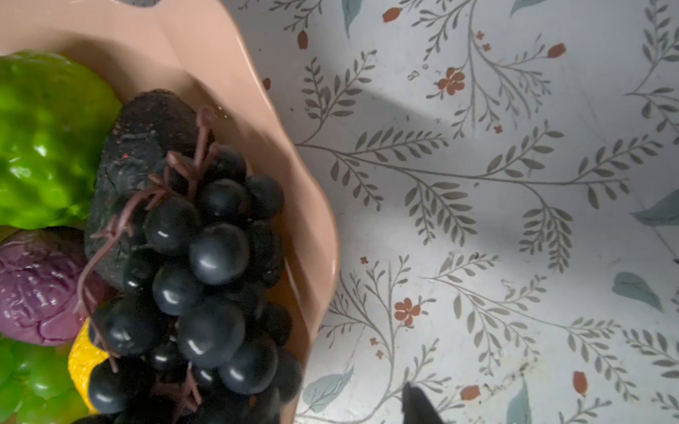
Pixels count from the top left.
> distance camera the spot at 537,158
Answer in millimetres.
166 mm
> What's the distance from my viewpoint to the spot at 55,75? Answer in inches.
5.7 in
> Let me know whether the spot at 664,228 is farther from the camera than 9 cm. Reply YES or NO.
YES
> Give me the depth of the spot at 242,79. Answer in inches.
5.4 in
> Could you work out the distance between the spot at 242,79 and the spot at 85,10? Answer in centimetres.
8.4 cm
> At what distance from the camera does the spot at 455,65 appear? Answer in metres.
0.175 m
